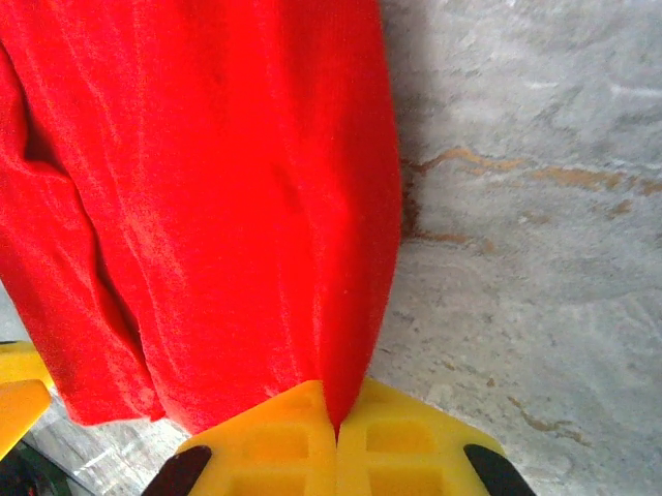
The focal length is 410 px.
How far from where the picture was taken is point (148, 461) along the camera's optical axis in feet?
0.710

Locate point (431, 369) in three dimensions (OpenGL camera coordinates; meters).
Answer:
(0.023, -0.028, -0.093)

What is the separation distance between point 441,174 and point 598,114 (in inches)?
1.05

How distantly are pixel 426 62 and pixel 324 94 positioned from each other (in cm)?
2.0

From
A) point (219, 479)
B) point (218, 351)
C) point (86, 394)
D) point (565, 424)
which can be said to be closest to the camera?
point (219, 479)

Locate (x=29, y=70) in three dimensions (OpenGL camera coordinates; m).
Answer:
(-0.108, 0.064, -0.143)

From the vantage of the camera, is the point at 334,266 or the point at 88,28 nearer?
the point at 334,266

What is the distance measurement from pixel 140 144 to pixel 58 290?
0.116 metres

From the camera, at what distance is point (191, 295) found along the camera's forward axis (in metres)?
0.120

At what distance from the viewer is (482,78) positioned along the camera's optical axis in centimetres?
6.9

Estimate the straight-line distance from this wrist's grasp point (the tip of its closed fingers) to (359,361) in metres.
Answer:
0.018

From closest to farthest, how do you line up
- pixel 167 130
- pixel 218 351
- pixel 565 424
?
1. pixel 565 424
2. pixel 167 130
3. pixel 218 351

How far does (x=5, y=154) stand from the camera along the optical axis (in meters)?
0.163

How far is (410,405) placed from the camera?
0.077m

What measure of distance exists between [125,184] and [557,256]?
123 mm

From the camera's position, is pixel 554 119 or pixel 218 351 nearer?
pixel 554 119

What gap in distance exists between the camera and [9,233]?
18.8 cm

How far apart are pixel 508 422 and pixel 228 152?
0.294 ft

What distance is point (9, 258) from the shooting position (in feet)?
0.647

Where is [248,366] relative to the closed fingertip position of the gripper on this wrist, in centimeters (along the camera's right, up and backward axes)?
(-2.7, -0.1, -3.1)

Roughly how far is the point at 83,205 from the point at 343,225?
124 millimetres

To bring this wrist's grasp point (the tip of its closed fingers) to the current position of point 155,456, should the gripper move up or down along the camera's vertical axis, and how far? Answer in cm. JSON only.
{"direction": "down", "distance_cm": 7.3}

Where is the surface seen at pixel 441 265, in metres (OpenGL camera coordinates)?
(0.023, -0.003, -0.084)

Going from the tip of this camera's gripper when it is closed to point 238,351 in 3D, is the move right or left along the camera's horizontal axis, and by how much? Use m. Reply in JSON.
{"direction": "left", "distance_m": 0.030}

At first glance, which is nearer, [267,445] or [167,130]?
[267,445]

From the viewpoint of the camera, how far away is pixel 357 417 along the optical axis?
2.86 inches

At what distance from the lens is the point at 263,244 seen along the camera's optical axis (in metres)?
0.107
